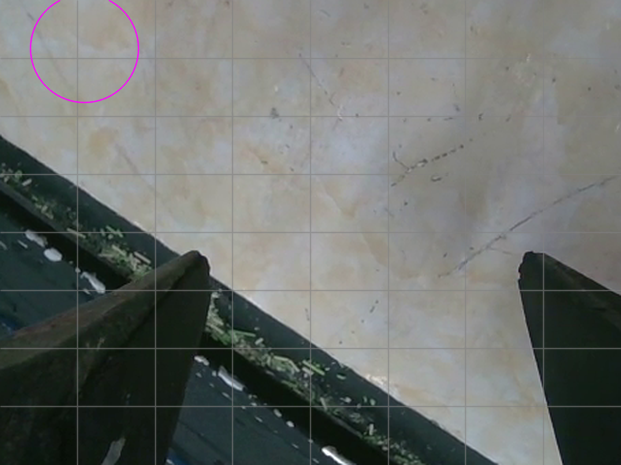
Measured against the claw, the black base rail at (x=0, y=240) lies left.
